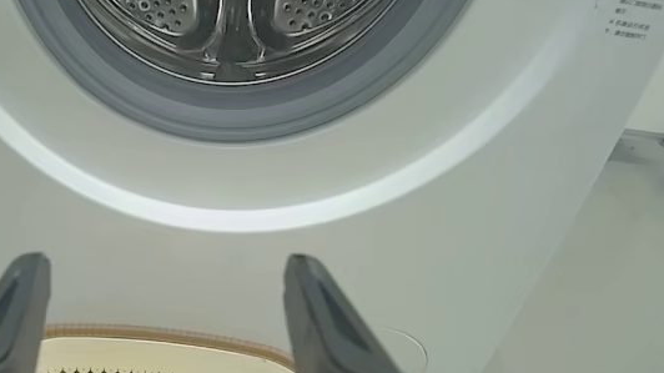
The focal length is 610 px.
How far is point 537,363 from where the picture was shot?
31.91 inches

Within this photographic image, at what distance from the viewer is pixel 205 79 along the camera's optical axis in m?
0.49

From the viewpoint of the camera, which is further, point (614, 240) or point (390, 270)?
point (614, 240)

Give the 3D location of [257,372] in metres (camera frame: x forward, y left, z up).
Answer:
(0.527, 0.064, -0.160)

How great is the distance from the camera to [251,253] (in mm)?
528

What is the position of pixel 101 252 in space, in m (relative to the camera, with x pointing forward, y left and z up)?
(0.516, 0.202, -0.060)

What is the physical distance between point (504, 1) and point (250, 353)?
1.079 feet

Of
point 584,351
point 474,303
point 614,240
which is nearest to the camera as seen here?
point 474,303

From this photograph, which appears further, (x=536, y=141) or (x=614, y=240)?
(x=614, y=240)

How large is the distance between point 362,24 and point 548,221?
21.3cm

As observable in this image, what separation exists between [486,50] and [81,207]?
1.088 ft

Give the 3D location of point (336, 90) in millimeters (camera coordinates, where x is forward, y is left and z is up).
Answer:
(468, -1, 70)

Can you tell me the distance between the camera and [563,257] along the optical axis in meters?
1.00

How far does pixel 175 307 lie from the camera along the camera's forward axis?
1.835 ft

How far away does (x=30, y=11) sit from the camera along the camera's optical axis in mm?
404

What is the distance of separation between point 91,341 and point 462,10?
386mm

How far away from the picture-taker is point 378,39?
459 millimetres

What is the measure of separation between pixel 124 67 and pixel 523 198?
321mm

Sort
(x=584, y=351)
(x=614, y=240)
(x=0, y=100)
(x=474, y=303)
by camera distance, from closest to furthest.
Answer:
(x=0, y=100), (x=474, y=303), (x=584, y=351), (x=614, y=240)

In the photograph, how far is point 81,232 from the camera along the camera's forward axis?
0.50m

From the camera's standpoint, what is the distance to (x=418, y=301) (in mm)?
575

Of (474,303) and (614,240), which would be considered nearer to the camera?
(474,303)

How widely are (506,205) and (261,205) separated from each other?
0.19 m
